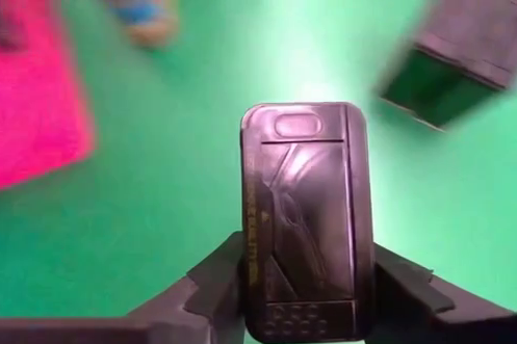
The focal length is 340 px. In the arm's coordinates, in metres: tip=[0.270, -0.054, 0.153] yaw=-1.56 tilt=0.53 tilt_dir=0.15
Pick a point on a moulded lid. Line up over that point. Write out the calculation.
Moulded lid: pixel (308, 219)
Going straight down, the gripper lands at: (298, 246)
Error right in the image ≈ 0.002 m
Error up in the image ≈ 0.007 m
Image right, in the arm's axes = (cos(yaw), sin(yaw)) = (cos(-1.56), sin(-1.56)) = (0.011, -1.000)
Image up, in the arm's axes = (-sin(yaw), cos(yaw)) = (1.000, 0.011)
Move = error right * image right + error up * image up = 0.002 * (0.011, -1.000) + 0.007 * (1.000, 0.011) = (0.007, -0.002) m
New position = tip + move = (0.270, -0.054) + (0.007, -0.002) = (0.277, -0.056) m
Distance to move = sqrt(0.007^2 + (-0.002)^2) = 0.007 m
Lined up before the move (within 0.02 m)? 0.007 < 0.02, so yes
